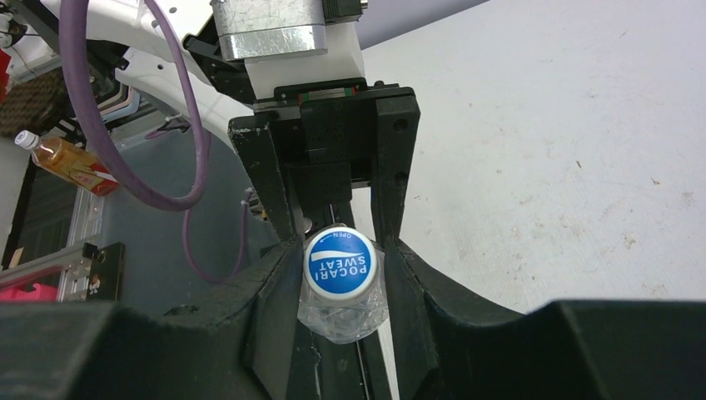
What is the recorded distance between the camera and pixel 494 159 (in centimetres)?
56.6

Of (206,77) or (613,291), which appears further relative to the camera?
(613,291)

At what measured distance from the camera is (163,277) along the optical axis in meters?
0.662

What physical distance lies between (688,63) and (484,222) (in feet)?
1.281

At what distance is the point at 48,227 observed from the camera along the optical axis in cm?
207.8

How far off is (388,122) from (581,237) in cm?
42.8

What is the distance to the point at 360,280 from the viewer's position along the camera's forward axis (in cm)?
13.7

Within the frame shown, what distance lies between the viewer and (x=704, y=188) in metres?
0.463

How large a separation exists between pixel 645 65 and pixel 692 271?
32.4cm

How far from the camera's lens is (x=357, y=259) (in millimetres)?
139

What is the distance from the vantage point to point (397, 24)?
0.735 metres

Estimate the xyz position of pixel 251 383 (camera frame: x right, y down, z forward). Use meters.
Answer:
(-0.020, 0.036, 0.071)

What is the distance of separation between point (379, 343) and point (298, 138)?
38.6 cm

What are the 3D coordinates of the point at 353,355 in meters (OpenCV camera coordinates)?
(0.004, 0.220, 0.508)

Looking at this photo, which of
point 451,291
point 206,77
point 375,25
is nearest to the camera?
point 451,291

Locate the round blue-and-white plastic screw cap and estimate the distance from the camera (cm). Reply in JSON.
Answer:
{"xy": [339, 265], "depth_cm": 13.7}

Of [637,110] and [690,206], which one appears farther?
[637,110]

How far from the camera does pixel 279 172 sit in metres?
0.195
